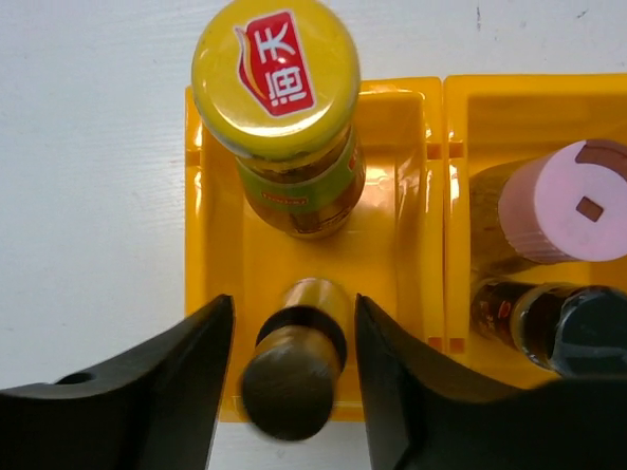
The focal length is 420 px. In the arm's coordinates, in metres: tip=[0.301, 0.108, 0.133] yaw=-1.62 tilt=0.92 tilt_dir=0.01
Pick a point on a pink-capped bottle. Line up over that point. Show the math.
Pink-capped bottle: at (581, 202)
Where the gripper would land: (293, 305)
Offset right in the image ≈ 0.106 m
Offset up in the image ≈ 0.039 m
Image right, in the arm's axes = (cos(yaw), sin(yaw)) = (cos(-1.62), sin(-1.62)) = (-0.049, -0.999)
Image up, in the arm's axes = (-sin(yaw), cos(yaw)) = (0.999, -0.049)
Move = offset right · image right + offset up · image up = 0.106 · (-0.049, -0.999) + 0.039 · (0.999, -0.049) = (0.034, -0.108) m
New position = tip + move = (0.301, 0.108) + (0.034, -0.108) = (0.335, 0.000) m
Distance to move = √(0.034² + (-0.108)²) = 0.113 m
Lined up before the move (within 0.02 m)? 0.113 ≥ 0.02, so no
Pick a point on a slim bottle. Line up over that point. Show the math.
Slim bottle: at (291, 381)
Where the gripper would land: (293, 305)
Offset right in the image ≈ 0.005 m
Offset up in the image ≈ -0.018 m
Image right, in the arm's axes = (cos(yaw), sin(yaw)) = (cos(-1.62), sin(-1.62)) = (-0.049, -0.999)
Image up, in the arm's axes = (-sin(yaw), cos(yaw)) = (0.999, -0.049)
Move = offset right · image right + offset up · image up = 0.005 · (-0.049, -0.999) + (-0.018) · (0.999, -0.049) = (-0.018, -0.004) m
New position = tip + move = (0.301, 0.108) + (-0.018, -0.004) = (0.283, 0.104) m
Distance to move = √((-0.018)² + (-0.004)²) = 0.018 m
Lined up before the move (within 0.02 m)? 0.018 < 0.02, so yes
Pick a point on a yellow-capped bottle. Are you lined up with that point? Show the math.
Yellow-capped bottle: at (276, 86)
Where the gripper would land: (293, 305)
Offset right in the image ≈ 0.006 m (measured parallel to the ground, though from here the point appears left of the landing spot)
Offset up in the image ≈ 0.047 m
Image right, in the arm's axes = (cos(yaw), sin(yaw)) = (cos(-1.62), sin(-1.62)) = (-0.049, -0.999)
Image up, in the arm's axes = (-sin(yaw), cos(yaw)) = (0.999, -0.049)
Move = offset right · image right + offset up · image up = 0.006 · (-0.049, -0.999) + 0.047 · (0.999, -0.049) = (0.047, -0.008) m
New position = tip + move = (0.301, 0.108) + (0.047, -0.008) = (0.348, 0.100) m
Distance to move = √(0.047² + (-0.008)²) = 0.048 m
Lined up (within 0.02 m)? 0.048 ≥ 0.02, so no
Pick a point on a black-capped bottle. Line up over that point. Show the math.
Black-capped bottle: at (586, 331)
Where the gripper would land: (293, 305)
Offset right in the image ≈ 0.110 m
Offset up in the image ≈ -0.009 m
Image right, in the arm's axes = (cos(yaw), sin(yaw)) = (cos(-1.62), sin(-1.62)) = (-0.049, -0.999)
Image up, in the arm's axes = (-sin(yaw), cos(yaw)) = (0.999, -0.049)
Move = offset right · image right + offset up · image up = 0.110 · (-0.049, -0.999) + (-0.009) · (0.999, -0.049) = (-0.014, -0.109) m
New position = tip + move = (0.301, 0.108) + (-0.014, -0.109) = (0.287, -0.001) m
Distance to move = √((-0.014)² + (-0.109)²) = 0.110 m
Lined up before the move (within 0.02 m)? 0.110 ≥ 0.02, so no
